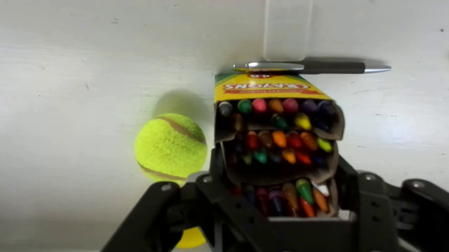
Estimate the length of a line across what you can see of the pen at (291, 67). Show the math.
Physical size ≈ 13.5 cm
Opposite edges: (233, 68), (389, 66)
Size in pixels = √((389 - 233)² + (68 - 66)²) = 156 px
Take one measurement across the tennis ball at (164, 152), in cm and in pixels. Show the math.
Physical size ≈ 5.9 cm
Opposite edges: (143, 171), (198, 125)
Size in pixels = √((198 - 143)² + (171 - 125)²) = 72 px
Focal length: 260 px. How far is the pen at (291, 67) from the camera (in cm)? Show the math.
Distance = focal length × physical size / size in pixels = 260 × 13.5 / 156 = 22.5 cm
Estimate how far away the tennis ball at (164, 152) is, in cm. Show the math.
Distance = focal length × physical size / size in pixels = 260 × 5.9 / 72 = 21.3 cm
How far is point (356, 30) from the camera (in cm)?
20.8
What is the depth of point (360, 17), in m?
0.204
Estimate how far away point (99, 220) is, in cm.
31.5
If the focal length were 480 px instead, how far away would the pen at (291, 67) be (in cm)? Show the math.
Distance = focal length × physical size / size in pixels = 480 × 13.5 / 156 = 41.5 cm
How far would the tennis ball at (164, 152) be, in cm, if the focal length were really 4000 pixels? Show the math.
Distance = focal length × physical size / size in pixels = 4000 × 5.9 / 72 = 327.8 cm
